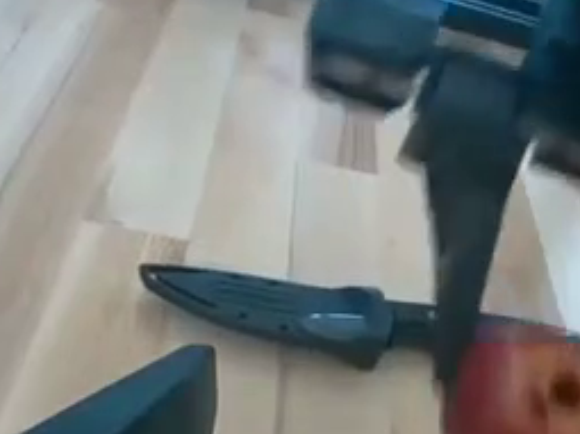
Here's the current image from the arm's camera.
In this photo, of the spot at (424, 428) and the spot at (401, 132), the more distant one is the spot at (401, 132).
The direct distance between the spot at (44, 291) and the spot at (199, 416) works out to twenty centimetres.
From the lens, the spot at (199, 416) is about ten centimetres away.
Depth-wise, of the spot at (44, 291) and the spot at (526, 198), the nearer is the spot at (44, 291).
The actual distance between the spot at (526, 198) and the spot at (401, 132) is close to eight centimetres.
